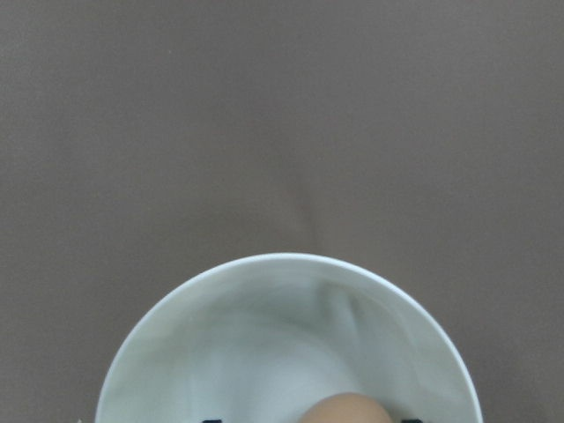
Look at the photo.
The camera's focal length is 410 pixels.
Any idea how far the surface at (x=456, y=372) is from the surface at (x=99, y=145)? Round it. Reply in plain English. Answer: Going straight from the surface at (x=456, y=372) to the surface at (x=99, y=145) covers 17 centimetres.
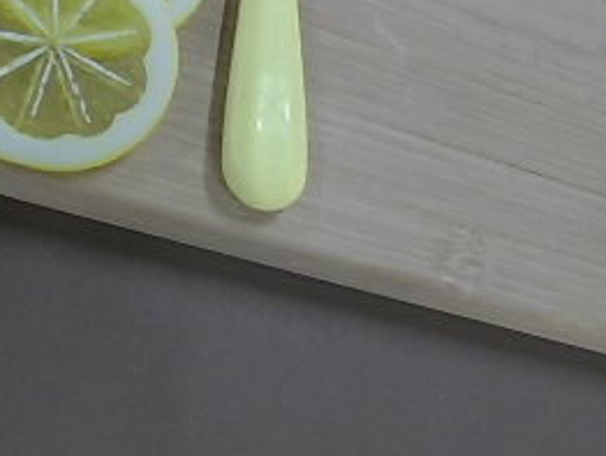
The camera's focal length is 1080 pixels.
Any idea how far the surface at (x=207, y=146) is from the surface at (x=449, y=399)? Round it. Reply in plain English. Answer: Going straight from the surface at (x=207, y=146) to the surface at (x=449, y=399) covers 10 centimetres.
